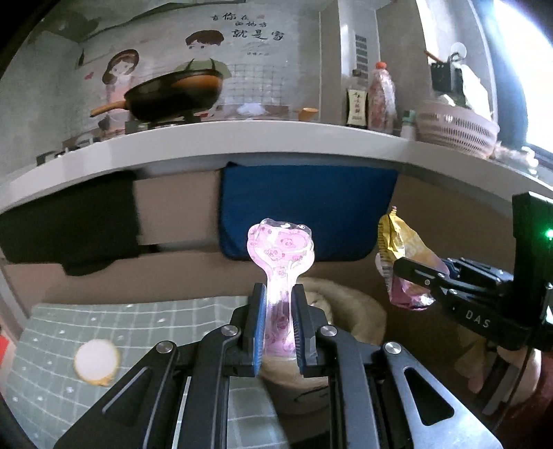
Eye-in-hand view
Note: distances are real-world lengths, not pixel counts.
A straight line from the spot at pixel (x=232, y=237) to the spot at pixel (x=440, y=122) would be 54.6 centimetres long.
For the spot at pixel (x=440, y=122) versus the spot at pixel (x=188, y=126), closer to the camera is the spot at pixel (x=188, y=126).
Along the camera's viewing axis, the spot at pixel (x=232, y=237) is 38.9 centimetres out.
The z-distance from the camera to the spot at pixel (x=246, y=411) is 22.0 centimetres.
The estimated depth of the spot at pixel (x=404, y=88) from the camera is 47.2 centimetres.
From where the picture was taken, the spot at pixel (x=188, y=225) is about 37.4 centimetres away.
